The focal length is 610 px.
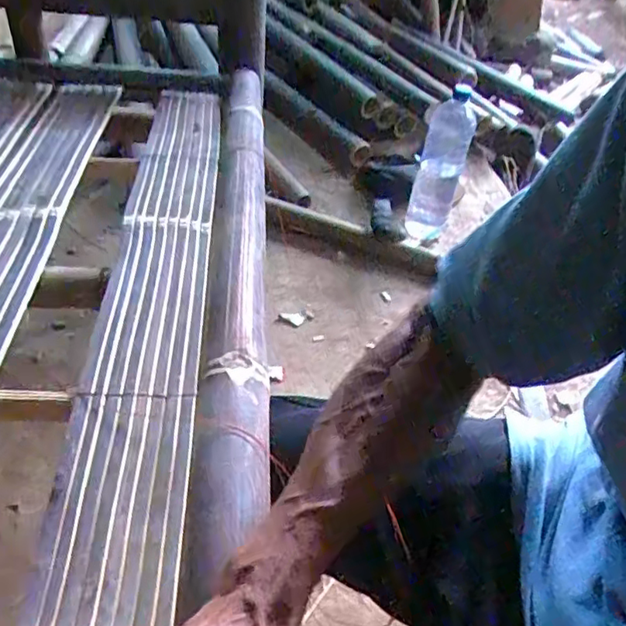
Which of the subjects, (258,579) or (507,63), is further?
(507,63)

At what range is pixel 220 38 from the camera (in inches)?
42.11

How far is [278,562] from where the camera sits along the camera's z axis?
331 mm

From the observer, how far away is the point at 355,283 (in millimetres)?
1171

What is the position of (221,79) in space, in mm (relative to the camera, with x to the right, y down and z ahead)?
(-159, -409, 1061)

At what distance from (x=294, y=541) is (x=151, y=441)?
0.165 m

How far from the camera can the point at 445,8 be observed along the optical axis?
83.91 inches

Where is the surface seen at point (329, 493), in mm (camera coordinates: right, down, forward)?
(10, 106, 354)

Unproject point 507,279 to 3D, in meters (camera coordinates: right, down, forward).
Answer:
(0.118, -0.021, 0.369)

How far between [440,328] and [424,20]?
1.978m

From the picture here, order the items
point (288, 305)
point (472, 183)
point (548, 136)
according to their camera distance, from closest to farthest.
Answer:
point (288, 305) → point (472, 183) → point (548, 136)

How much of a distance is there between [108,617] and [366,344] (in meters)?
0.756

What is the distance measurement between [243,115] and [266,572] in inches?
27.10

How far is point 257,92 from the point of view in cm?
102.0

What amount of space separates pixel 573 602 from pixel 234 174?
0.567 m

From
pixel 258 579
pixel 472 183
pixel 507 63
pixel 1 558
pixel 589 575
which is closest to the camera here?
pixel 258 579

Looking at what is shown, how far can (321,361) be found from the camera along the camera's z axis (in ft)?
3.380

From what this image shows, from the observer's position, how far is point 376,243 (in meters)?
1.208

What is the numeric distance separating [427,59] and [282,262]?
4.356 feet

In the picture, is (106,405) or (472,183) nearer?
(106,405)

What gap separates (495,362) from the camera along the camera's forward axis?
0.401 meters

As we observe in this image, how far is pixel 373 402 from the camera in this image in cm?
39.4
